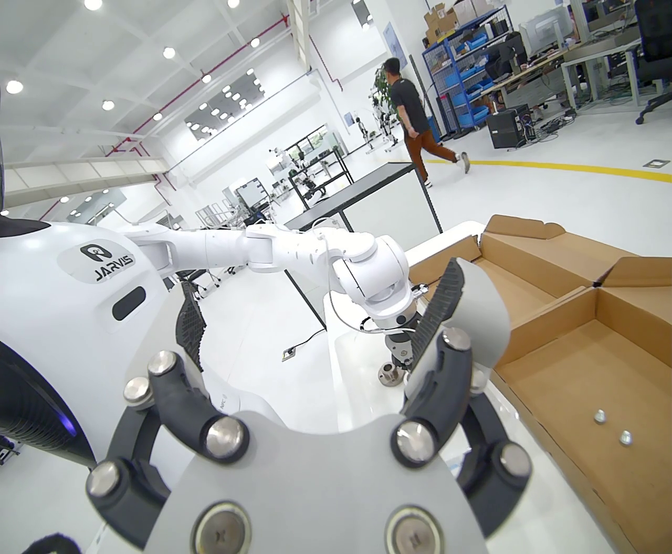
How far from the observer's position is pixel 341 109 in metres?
5.874

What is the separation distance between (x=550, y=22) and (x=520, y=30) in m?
0.364

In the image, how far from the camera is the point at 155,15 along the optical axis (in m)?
3.391

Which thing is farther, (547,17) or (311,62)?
(311,62)

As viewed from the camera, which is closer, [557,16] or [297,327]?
[297,327]

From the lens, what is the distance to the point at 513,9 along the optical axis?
10.245 ft

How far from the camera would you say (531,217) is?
1806 mm

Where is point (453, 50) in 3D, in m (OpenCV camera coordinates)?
(1.942, -3.255, 3.535)

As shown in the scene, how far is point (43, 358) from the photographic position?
9.74 inches

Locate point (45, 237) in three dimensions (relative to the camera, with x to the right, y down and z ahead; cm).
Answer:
(-34.9, -3.9, 30.3)

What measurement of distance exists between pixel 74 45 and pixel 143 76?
139.0cm

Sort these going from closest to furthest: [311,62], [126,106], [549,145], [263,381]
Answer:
[263,381] → [549,145] → [126,106] → [311,62]

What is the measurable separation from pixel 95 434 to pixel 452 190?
3.494 m

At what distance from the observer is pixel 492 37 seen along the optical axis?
340.9 cm

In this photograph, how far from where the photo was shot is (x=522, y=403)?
0.334 metres

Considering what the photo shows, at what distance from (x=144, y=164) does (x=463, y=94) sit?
22.304 ft

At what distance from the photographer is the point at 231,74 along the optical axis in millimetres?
5567

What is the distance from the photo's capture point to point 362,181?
49.79 inches

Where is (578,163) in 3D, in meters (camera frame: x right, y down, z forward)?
(2.185, -0.893, 1.977)

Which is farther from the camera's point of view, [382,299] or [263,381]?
[263,381]

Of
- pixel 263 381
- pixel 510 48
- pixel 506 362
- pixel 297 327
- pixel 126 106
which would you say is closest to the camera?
pixel 506 362

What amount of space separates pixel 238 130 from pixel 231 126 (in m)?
0.171

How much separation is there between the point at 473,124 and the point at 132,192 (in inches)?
282.05
